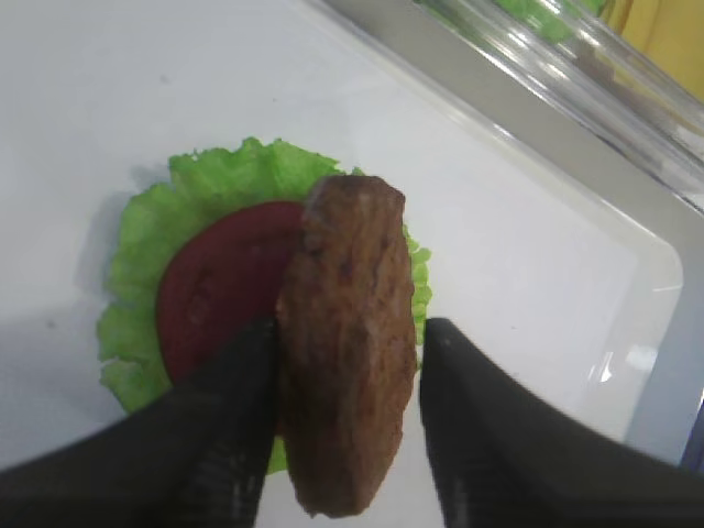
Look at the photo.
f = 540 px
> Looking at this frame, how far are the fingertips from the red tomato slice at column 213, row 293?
73 millimetres
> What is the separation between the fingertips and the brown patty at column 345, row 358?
12 millimetres
